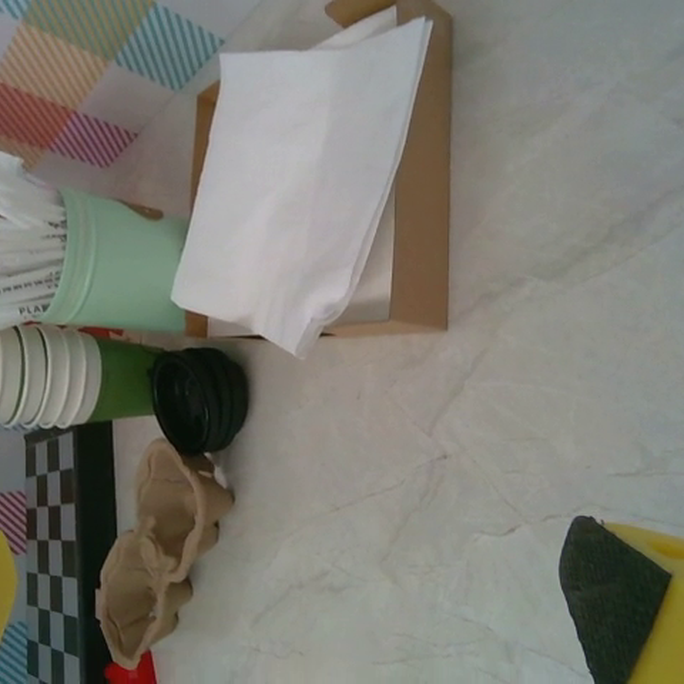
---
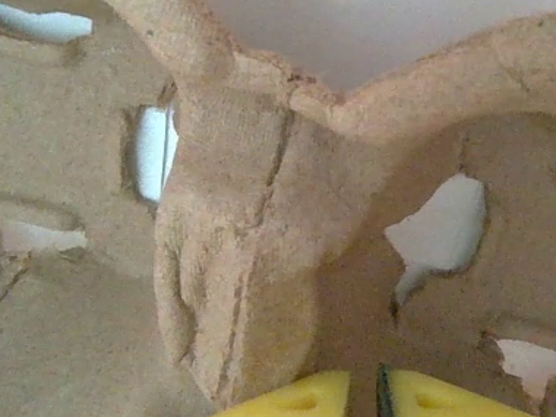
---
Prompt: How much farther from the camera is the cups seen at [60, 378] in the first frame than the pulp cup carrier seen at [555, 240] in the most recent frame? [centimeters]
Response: 34.5 cm.

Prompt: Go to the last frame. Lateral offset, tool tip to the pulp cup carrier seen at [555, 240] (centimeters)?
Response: 3.7 cm right.

